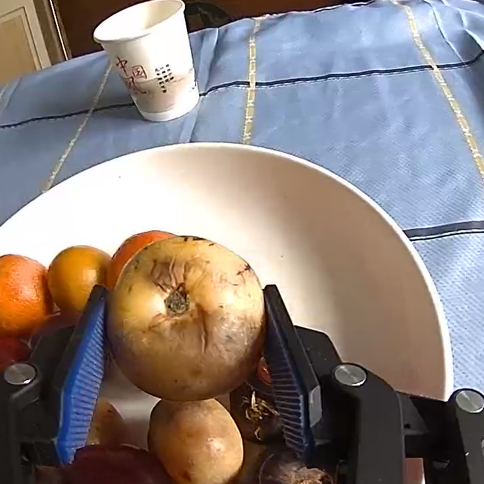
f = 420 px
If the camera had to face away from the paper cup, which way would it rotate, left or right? right
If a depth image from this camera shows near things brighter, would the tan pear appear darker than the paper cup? no
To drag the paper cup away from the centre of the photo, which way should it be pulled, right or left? left
